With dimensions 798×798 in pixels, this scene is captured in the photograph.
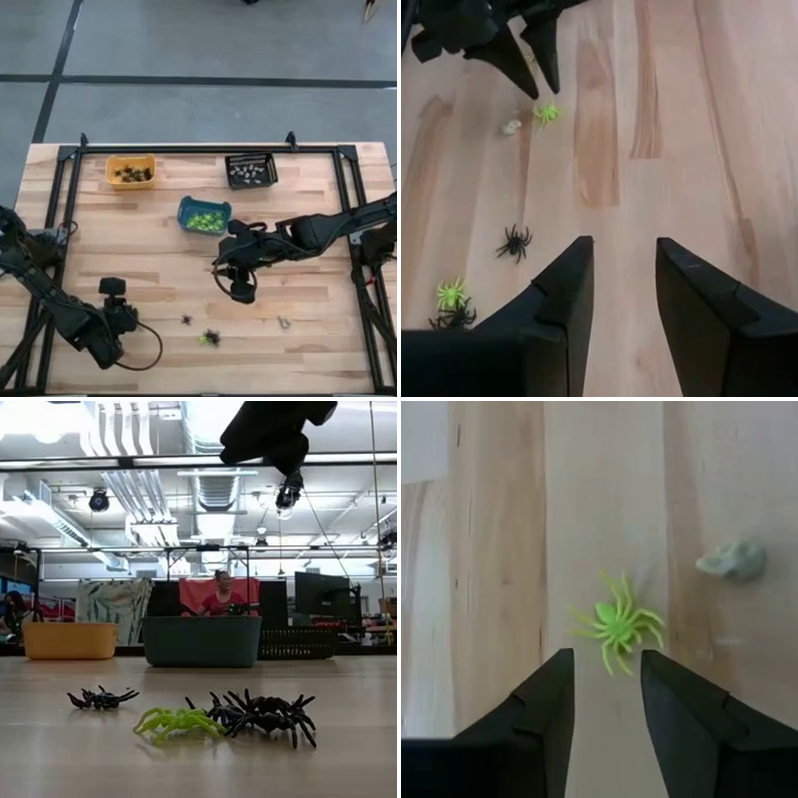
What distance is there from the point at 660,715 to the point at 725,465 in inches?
3.15

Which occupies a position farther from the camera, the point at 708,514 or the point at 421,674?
the point at 421,674

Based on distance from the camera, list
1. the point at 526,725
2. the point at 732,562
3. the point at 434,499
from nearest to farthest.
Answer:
the point at 526,725, the point at 732,562, the point at 434,499

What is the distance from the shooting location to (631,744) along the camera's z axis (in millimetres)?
122

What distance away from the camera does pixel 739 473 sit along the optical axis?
0.115m

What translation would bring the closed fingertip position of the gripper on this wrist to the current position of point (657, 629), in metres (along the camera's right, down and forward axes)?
(0.016, -0.010, 0.010)

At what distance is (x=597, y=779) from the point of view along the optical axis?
0.410ft

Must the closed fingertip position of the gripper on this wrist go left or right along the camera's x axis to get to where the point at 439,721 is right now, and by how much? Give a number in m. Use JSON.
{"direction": "left", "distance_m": 0.069}

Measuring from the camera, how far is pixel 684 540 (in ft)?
0.389

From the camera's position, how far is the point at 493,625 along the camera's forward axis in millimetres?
136

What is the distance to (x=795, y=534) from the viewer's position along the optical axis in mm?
111

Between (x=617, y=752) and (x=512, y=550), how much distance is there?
8.2 centimetres

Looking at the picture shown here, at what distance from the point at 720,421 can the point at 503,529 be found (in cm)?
8.4

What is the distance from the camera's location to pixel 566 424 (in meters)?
0.130

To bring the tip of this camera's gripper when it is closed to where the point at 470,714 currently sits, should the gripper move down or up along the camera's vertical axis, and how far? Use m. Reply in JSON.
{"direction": "down", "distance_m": 0.026}

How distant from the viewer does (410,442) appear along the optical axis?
14.8 centimetres

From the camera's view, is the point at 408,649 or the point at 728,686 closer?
the point at 728,686

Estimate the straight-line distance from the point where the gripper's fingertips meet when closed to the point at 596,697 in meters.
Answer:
0.021

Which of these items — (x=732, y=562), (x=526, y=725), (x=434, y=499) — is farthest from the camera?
(x=434, y=499)

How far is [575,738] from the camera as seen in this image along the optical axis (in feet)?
0.418

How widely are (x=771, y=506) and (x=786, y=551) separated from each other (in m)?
0.015

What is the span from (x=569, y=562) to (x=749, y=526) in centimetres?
6.0

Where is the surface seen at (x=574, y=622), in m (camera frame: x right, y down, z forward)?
(-0.009, 0.008, 0.128)

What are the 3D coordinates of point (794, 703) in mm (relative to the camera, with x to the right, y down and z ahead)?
(58, 31, 110)

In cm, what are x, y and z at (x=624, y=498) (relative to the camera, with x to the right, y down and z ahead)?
(0.8, -3.5, 12.4)

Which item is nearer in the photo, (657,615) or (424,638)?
(657,615)

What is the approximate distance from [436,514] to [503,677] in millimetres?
73
